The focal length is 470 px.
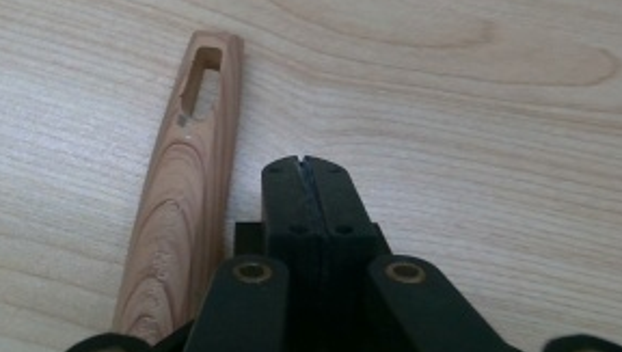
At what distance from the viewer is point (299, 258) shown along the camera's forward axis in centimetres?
7.9

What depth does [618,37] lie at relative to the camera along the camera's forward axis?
16.0 cm

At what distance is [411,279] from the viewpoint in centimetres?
7.3

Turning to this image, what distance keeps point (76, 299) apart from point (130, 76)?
2.59 inches

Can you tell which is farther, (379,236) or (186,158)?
(186,158)

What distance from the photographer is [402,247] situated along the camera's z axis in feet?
0.46

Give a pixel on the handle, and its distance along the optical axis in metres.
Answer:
[184,204], 0.115 metres

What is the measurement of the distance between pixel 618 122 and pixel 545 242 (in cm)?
4.6

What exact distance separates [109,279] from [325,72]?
0.287 ft

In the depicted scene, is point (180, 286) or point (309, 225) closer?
point (309, 225)

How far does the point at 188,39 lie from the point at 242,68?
0.062ft

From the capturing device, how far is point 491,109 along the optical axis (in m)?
0.15

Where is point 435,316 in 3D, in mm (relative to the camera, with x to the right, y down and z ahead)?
(16, 18, 64)

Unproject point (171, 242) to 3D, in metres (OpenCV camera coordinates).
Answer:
(-0.034, 0.016, 0.112)

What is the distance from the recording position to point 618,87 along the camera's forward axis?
15.7 cm

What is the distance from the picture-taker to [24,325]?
121 millimetres

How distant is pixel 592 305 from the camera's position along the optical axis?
5.74 inches

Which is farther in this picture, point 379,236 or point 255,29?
point 255,29
